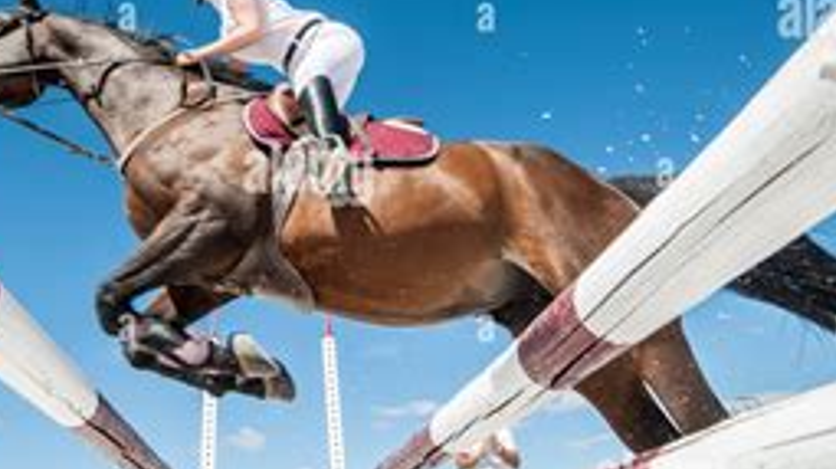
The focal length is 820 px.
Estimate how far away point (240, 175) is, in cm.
204.1
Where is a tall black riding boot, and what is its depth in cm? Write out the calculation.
Location: (329, 139)
Edges: (316, 77), (345, 204)
Size in the image = sqrt((345 - 316)^2 + (204 - 77)^2) = 130 px
Physical size: about 31.3 cm
Depth = focal length * physical size / size in the image = 820 * 31.3 / 130 = 197.4 cm
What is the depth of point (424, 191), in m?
1.991
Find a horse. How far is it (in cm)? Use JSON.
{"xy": [391, 257], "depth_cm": 196.6}
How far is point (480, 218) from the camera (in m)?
2.020
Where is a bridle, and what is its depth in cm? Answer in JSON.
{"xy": [57, 70], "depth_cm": 249.2}
